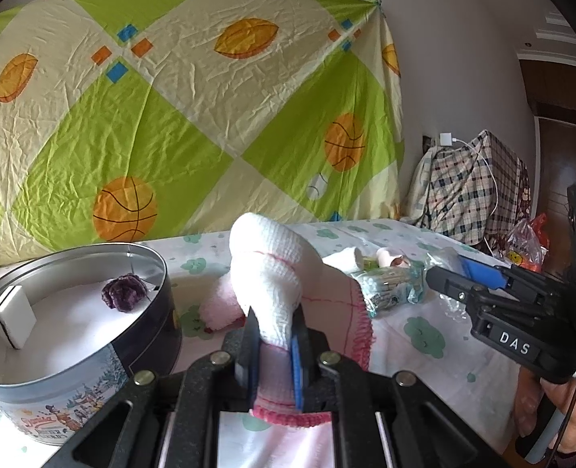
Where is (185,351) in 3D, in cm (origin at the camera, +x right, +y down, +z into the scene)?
(-9.4, 10.8, 19.4)

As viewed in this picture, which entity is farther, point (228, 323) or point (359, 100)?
point (359, 100)

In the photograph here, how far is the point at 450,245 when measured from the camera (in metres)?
0.503

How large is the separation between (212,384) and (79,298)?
12.32 inches

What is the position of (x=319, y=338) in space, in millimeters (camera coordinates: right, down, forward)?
(13, 41, 91)

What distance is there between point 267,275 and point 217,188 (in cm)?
44.3

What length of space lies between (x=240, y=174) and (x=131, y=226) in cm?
26.2

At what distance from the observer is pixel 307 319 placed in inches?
4.88

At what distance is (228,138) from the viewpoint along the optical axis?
47.4 cm

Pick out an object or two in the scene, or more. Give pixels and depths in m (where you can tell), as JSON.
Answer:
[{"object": "bed", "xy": [423, 336], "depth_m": 0.215}, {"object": "round tin", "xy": [137, 336], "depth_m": 0.130}, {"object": "white block", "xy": [15, 315]}]

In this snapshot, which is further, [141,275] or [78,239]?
[78,239]

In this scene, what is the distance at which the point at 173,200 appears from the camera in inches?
18.42

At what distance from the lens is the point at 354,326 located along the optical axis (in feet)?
0.455

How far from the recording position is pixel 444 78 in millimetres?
736

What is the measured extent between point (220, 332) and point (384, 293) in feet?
0.592

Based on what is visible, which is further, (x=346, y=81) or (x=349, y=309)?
(x=346, y=81)

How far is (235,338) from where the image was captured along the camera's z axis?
0.291 ft

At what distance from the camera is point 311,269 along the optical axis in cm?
13.4
